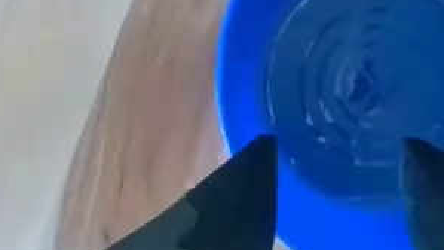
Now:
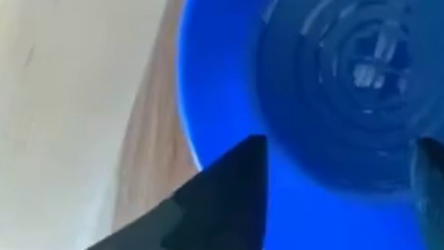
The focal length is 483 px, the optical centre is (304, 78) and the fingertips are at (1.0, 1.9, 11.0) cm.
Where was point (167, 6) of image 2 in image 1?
[119, 36]
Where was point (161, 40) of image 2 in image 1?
[112, 70]
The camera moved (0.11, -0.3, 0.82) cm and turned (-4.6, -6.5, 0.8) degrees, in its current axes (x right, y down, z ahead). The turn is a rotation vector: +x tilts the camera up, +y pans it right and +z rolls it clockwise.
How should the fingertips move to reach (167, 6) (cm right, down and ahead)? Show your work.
In image 1: (119, 36)
Lens distortion: small
Without the rotation = (119, 36) rotated by (4.6, 6.5, -0.8) degrees = (177, 1)
Shift in x = 177 − 167 = 10 px
Pixels from centre = 177 − 304 = -127 px
Depth = (focal length × move right − pixels from centre × move ahead) ÷ shift = (483 × 0.11 − (-127) × 0.82) ÷ 10 = (53.13 − (-104.14)) ÷ 10 = 157.27 ÷ 10 = 15.7 cm
Right of the camera = (x − centre x) × depth ÷ focal length = (167 − 304) × 15.7 ÷ 483 = -4.5 cm
Down from the camera = (y − centre y) × depth ÷ focal length = (6 − 78) × 15.7 ÷ 483 = -2.3 cm
From the fingertips = (right, down, depth) − fingertips = (-4.5, -2.3, 15.7) − (1.0, 1.9, 11.0) = (-5.5, -4.2, 4.7) cm
Between the fingers? no
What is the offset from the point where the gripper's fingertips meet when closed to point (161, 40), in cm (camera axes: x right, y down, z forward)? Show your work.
In image 1: (112, 70)
Lens distortion: small
Without the rotation = (112, 70) rotated by (4.6, 6.5, -0.8) degrees = (172, 34)
Shift in x = 172 − 161 = 11 px
Pixels from centre = 172 − 304 = -132 px
Depth = (focal length × move right − pixels from centre × move ahead) ÷ shift = (483 × 0.11 − (-132) × 0.82) ÷ 11 = (53.13 − (-108.24)) ÷ 11 = 161.37 ÷ 11 = 14.7 cm
Right of the camera = (x − centre x) × depth ÷ focal length = (161 − 304) × 14.7 ÷ 483 = -4.4 cm
Down from the camera = (y − centre y) × depth ÷ focal length = (40 − 78) × 14.7 ÷ 483 = -1.2 cm
From the fingertips = (right, down, depth) − fingertips = (-4.4, -1.2, 14.7) − (1.0, 1.9, 11.0) = (-5.4, -3.1, 3.7) cm
Between the fingers? no
